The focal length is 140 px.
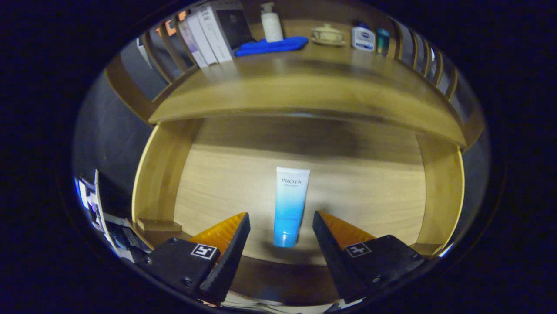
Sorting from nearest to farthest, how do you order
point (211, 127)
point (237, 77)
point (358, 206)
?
point (237, 77) < point (358, 206) < point (211, 127)

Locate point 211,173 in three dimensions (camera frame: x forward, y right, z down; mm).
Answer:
(231, -129, 30)

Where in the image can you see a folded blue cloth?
(270, 46)

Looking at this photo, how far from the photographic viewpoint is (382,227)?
0.490 ft

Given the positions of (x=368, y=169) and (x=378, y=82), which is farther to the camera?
(x=368, y=169)

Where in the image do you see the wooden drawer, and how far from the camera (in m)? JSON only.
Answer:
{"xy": [165, 174], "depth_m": 0.191}

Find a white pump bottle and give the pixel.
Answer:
[271, 24]

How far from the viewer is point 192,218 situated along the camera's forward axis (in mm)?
196

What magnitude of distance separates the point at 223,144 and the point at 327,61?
0.249 meters

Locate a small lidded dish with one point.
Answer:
(327,35)

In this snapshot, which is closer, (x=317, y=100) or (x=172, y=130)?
(x=317, y=100)

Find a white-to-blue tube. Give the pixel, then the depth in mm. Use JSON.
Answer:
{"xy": [289, 205], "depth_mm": 180}

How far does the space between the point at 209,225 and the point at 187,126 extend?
225 millimetres

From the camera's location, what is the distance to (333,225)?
10.4 centimetres

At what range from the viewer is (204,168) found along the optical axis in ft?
0.776

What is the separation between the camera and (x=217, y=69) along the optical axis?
18.2 cm

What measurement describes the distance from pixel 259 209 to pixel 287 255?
94mm

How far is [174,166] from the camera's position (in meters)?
0.214

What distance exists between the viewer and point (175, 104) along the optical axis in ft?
0.483

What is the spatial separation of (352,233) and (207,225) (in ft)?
0.718

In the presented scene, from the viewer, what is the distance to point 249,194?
0.679 feet

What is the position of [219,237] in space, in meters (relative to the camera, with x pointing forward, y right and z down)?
(0.083, -0.048, 0.069)

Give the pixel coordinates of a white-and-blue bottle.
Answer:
(363, 38)
